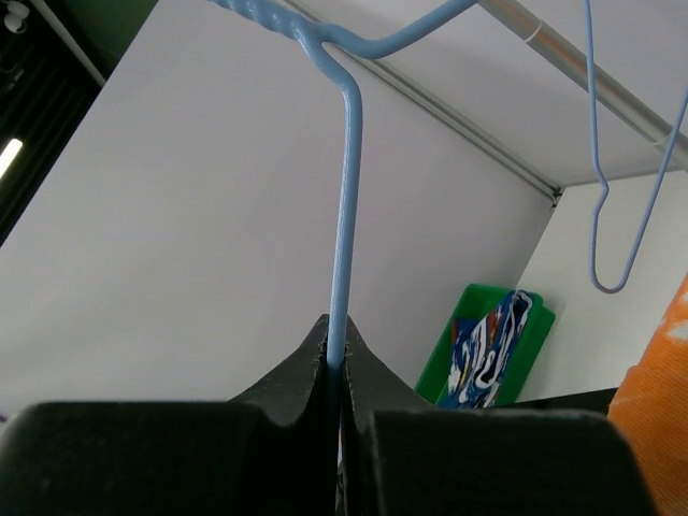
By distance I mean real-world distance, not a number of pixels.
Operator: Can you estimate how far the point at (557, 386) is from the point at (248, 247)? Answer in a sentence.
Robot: The direct distance between the point at (248, 247) and the point at (557, 386) works out to 616 millimetres.
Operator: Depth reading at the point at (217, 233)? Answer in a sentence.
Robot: Seen from the camera, the point at (217, 233) lies at a depth of 840 millimetres.
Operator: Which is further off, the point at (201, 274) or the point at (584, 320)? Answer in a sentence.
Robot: Ranking the point at (201, 274) and the point at (584, 320) by depth, the farther comes out as the point at (201, 274).
